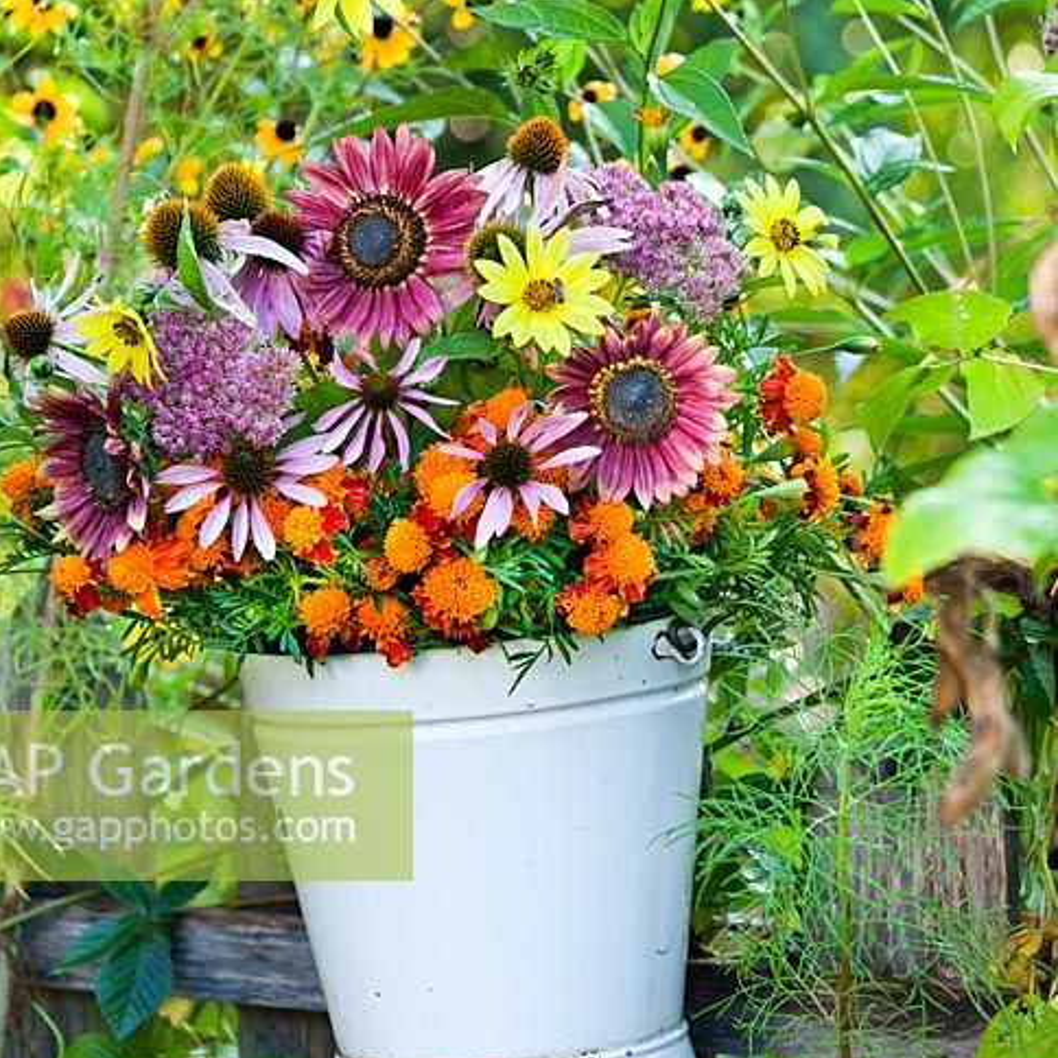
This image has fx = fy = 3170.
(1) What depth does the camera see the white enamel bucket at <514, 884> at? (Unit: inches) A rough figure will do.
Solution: Looks like 67 inches.
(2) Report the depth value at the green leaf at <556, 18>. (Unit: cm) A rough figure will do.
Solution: The depth is 178 centimeters.
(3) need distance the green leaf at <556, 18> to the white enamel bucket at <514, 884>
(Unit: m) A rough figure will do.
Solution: They're about 0.48 meters apart.
